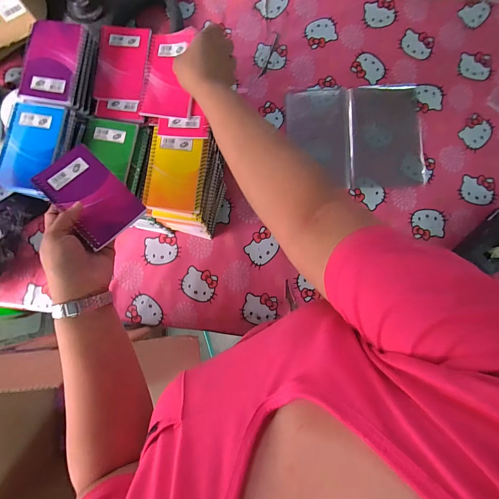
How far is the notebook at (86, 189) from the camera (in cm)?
36.0
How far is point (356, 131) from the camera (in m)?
0.677
